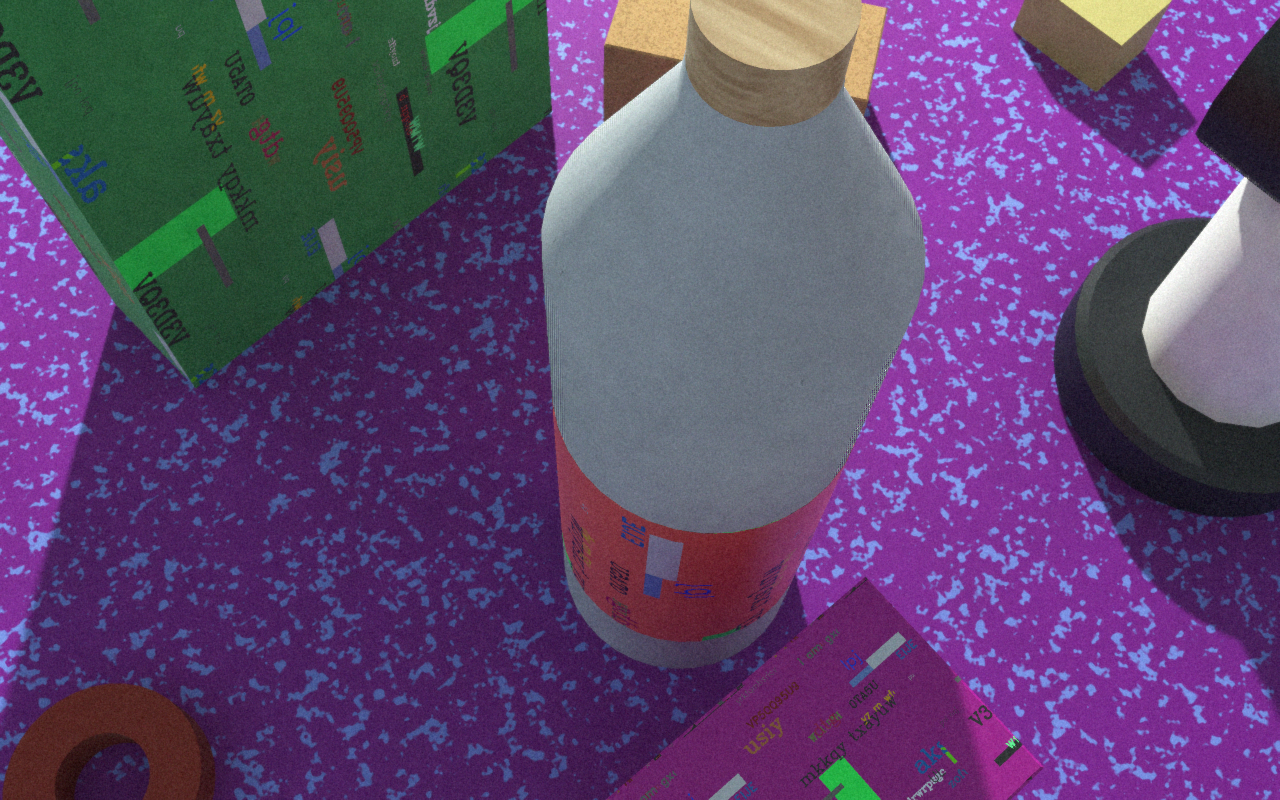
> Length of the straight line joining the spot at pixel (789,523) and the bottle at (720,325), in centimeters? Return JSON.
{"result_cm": 11.0}
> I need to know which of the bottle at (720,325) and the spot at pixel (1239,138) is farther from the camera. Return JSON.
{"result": "spot at pixel (1239,138)"}
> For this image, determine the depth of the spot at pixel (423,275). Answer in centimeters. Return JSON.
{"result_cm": 56.1}
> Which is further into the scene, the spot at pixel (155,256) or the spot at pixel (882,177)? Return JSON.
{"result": "spot at pixel (155,256)"}
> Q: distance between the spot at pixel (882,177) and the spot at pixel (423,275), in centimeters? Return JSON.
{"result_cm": 32.1}
